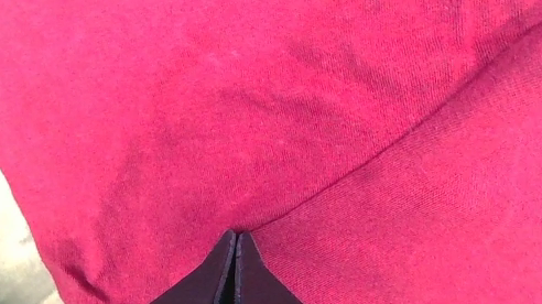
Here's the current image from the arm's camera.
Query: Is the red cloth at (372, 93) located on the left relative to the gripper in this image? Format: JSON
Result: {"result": false}
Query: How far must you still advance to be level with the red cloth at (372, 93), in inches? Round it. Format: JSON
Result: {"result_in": 1}
